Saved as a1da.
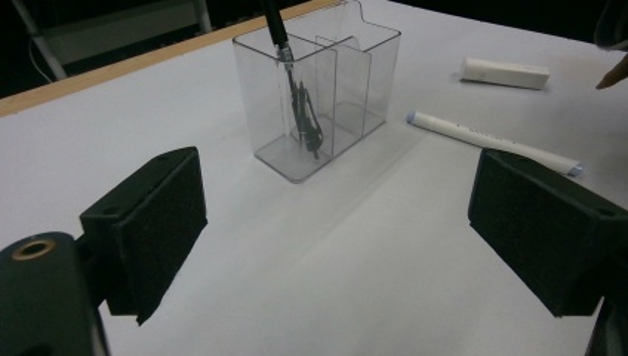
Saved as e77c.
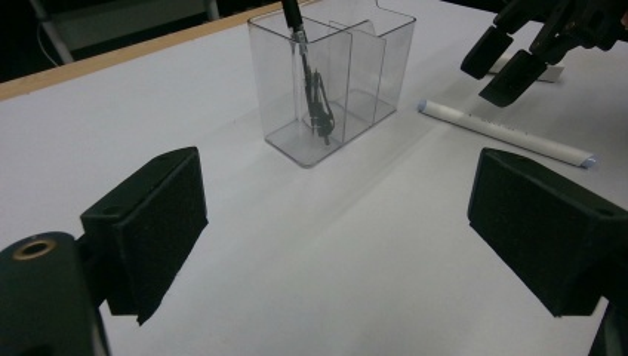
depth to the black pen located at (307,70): 8.0 in
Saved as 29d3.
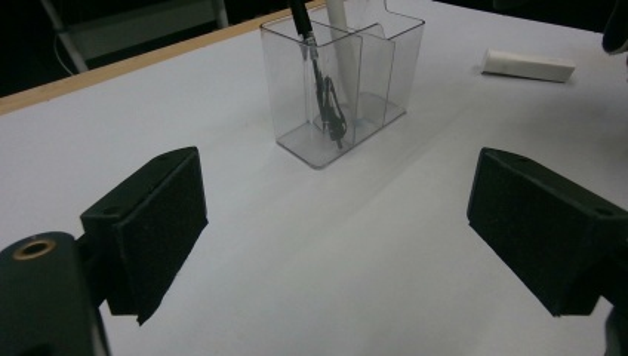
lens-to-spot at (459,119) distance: 12.4 in
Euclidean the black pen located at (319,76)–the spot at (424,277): 5.6 in
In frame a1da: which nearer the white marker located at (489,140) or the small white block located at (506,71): The white marker
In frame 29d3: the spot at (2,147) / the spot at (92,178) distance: 4.7 in
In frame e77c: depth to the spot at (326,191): 9.6 in
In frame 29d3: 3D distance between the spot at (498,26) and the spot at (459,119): 11.9 in
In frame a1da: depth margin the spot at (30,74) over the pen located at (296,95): 47.4 in
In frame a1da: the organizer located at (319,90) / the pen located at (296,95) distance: 0.8 in
